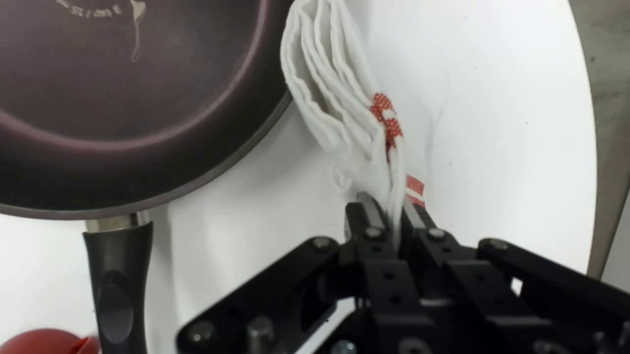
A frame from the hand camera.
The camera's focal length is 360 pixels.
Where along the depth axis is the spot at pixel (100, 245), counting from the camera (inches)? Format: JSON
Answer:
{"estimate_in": 9.3}
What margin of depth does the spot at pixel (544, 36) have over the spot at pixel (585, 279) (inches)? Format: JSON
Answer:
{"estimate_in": 7.6}
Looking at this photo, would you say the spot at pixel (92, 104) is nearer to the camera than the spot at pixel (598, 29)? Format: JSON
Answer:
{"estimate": true}
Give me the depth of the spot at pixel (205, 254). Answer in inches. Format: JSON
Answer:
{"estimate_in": 11.9}
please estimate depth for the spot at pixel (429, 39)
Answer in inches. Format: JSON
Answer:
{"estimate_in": 11.5}
